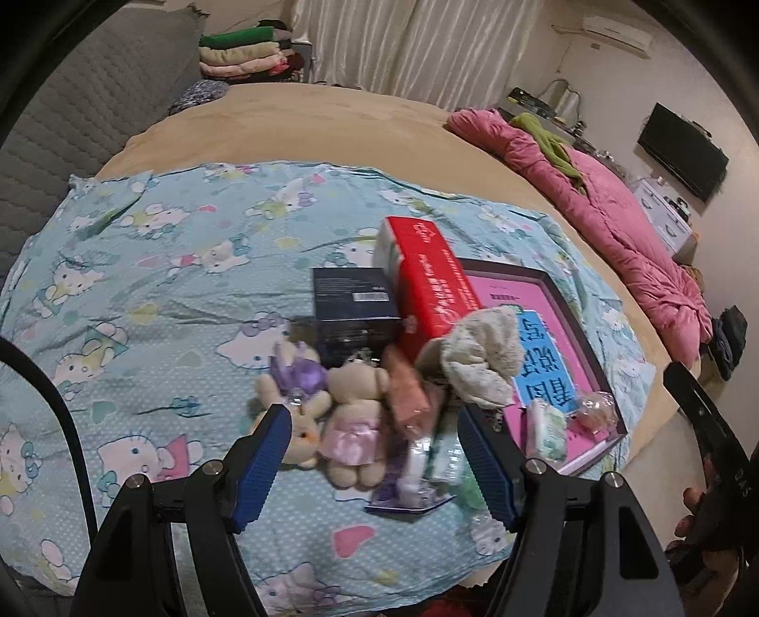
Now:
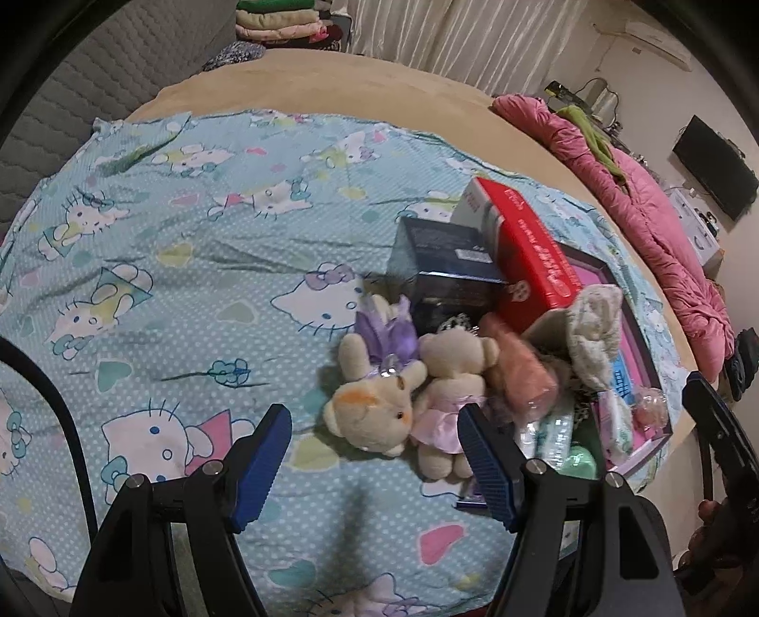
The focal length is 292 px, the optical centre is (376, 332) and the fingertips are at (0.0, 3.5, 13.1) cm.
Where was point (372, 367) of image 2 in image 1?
[283, 398]
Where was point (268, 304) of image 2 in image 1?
[212, 351]
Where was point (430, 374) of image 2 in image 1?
[335, 400]
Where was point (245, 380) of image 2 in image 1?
[195, 411]
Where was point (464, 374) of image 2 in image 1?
[360, 400]
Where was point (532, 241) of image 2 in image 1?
[429, 274]
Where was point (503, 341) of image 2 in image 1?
[395, 370]
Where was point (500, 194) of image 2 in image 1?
[408, 230]
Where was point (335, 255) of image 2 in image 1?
[266, 304]
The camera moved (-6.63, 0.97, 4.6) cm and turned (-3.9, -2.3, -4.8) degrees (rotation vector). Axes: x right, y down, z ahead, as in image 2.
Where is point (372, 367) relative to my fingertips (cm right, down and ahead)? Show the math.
In image 1: (283, 398)
Lens distortion: too large to triangulate
Depth by eye ≈ 17.6 cm
Right of the camera = (x - centre x) · depth / focal length = (372 - 376) · 17.6 / 292 = -0.2 cm
Down from the camera = (y - centre y) · depth / focal length = (367 - 332) · 17.6 / 292 = 2.1 cm
From the fingertips = (right, down, depth) - fingertips = (-0.2, 2.1, 17.6) - (0.0, 3.5, 13.1) = (-0.2, -1.4, 4.5) cm
Between the fingers? no
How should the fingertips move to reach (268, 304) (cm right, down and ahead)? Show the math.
In image 1: (212, 351)
Lens distortion: too large to triangulate
Depth by eye ≈ 21.3 cm
Right of the camera ≈ -8.4 cm
Down from the camera ≈ -2.1 cm
From the fingertips = (right, down, depth) - fingertips = (-8.4, -2.1, 21.3) - (0.0, 3.5, 13.1) = (-8.4, -5.6, 8.2) cm
Between the fingers? no
